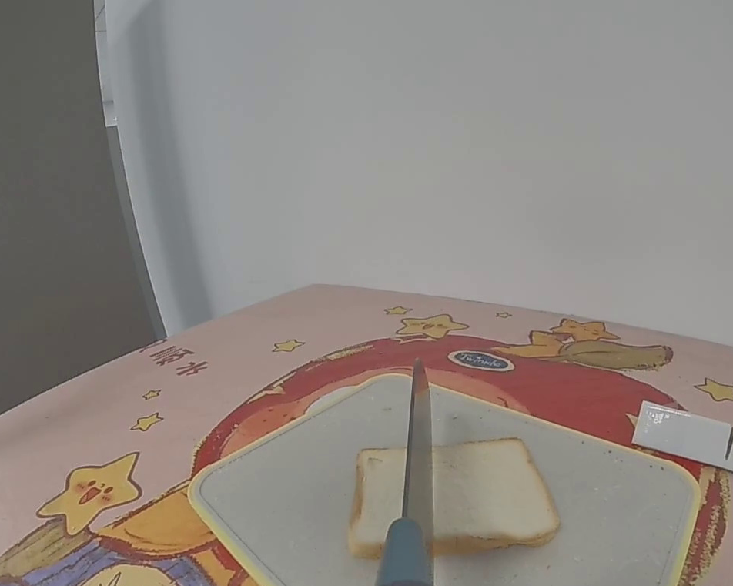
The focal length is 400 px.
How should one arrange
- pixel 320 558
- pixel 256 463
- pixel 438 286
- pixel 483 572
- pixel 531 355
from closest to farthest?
pixel 483 572 < pixel 320 558 < pixel 256 463 < pixel 531 355 < pixel 438 286

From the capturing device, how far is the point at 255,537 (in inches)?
6.98

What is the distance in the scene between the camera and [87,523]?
0.656 feet

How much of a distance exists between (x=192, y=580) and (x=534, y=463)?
7.87 inches

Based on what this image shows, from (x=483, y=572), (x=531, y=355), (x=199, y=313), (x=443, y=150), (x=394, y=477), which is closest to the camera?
(x=483, y=572)

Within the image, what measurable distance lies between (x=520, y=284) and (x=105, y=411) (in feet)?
1.650

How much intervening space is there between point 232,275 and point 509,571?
926mm

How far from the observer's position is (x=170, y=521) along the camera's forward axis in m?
0.197

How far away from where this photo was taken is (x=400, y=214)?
1.990 ft

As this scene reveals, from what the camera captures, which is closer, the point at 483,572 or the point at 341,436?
the point at 483,572

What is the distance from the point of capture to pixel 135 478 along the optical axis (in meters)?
0.243

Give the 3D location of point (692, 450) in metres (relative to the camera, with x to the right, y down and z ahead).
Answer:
(0.199, 0.084, 0.183)

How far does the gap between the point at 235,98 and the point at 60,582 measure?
2.786ft

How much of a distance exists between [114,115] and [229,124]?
74.6cm

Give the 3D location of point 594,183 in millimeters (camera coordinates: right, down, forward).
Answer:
(250, -134, 416)

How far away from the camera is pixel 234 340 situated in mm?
510

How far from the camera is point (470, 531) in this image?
15.3cm

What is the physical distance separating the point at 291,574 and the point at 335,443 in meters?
0.106

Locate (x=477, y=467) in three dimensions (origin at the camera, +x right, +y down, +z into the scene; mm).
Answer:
(60, 92, 195)

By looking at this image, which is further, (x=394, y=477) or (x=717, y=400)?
(x=717, y=400)

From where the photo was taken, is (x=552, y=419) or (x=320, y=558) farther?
(x=552, y=419)

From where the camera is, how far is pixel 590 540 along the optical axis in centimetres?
14.4

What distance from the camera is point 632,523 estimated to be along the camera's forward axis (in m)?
0.148
